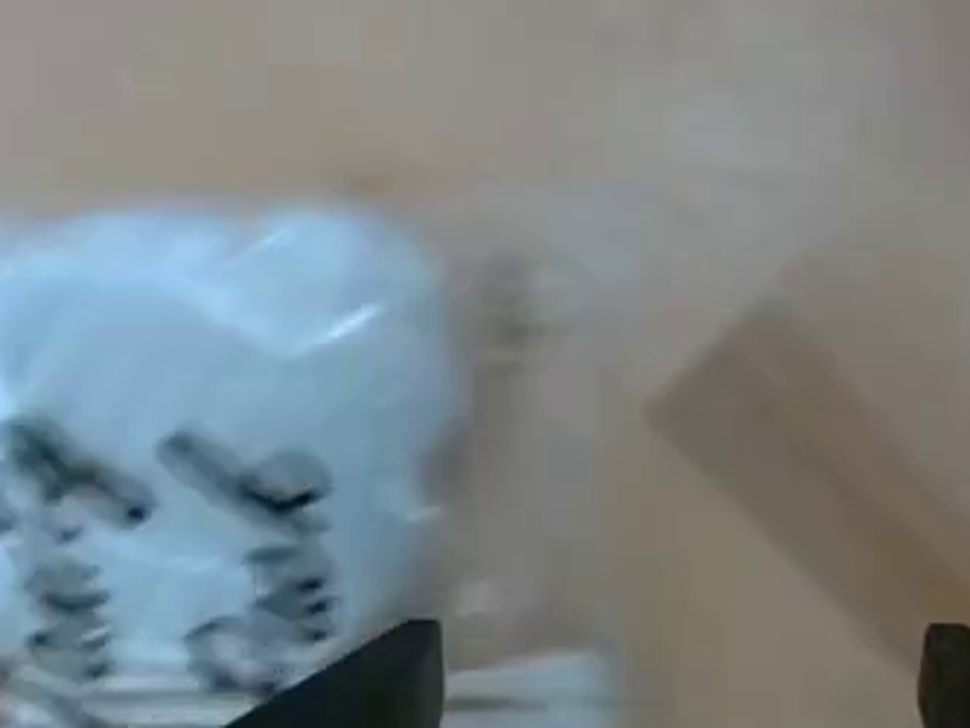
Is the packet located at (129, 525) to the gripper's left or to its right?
left
